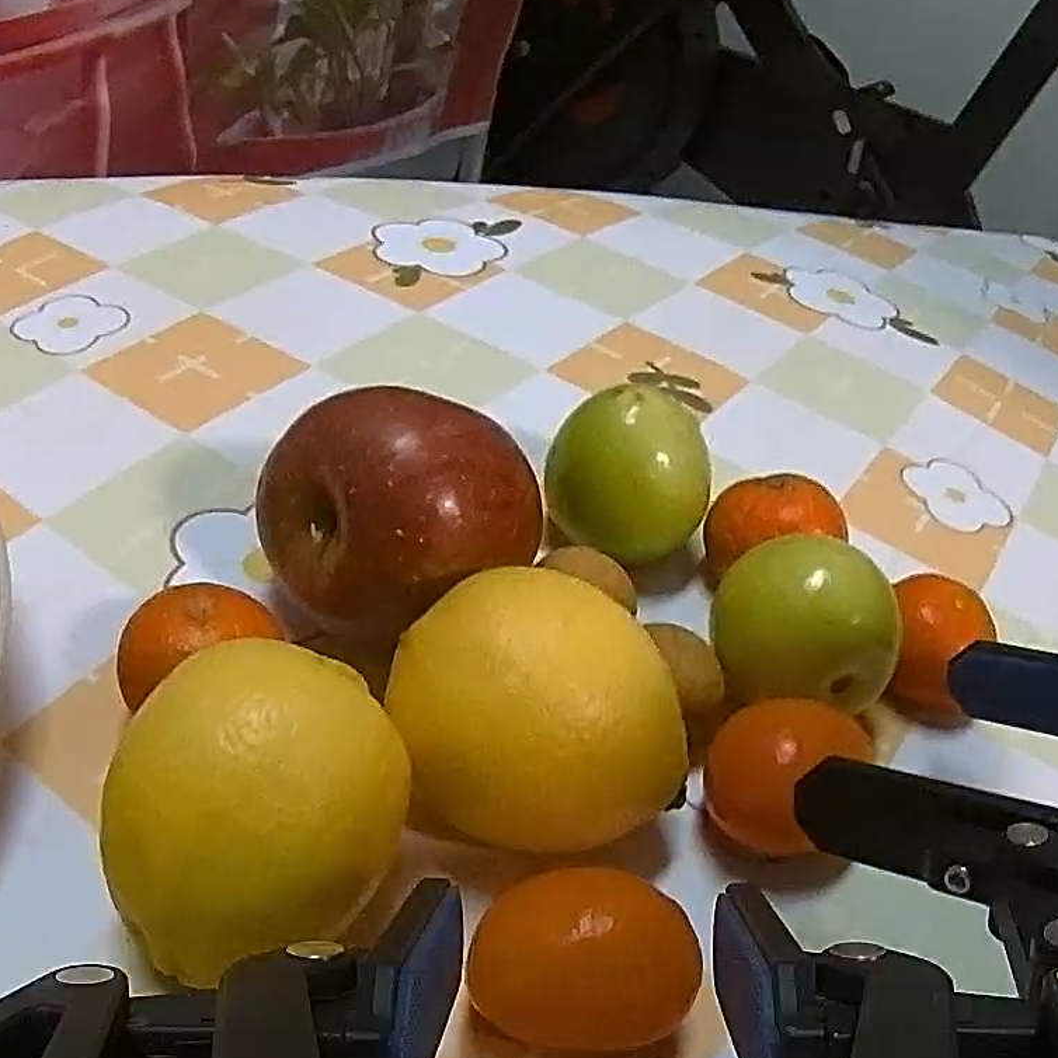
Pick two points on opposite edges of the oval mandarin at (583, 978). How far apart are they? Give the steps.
Actual size: about 3.6 cm
Endpoints: (583, 866), (583, 1057)
Size in the image = 1057 - 866 = 191 px
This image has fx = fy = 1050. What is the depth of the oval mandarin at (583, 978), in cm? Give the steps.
Distance = focal length * actual size / size in the image = 1050 * 3.6 / 191 = 19.8 cm
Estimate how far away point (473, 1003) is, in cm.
19.1
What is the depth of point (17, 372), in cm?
30.8
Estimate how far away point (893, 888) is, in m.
0.24
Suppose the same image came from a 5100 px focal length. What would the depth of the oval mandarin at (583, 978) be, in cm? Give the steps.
Distance = focal length * actual size / size in the image = 5100 * 3.6 / 191 = 96.1 cm
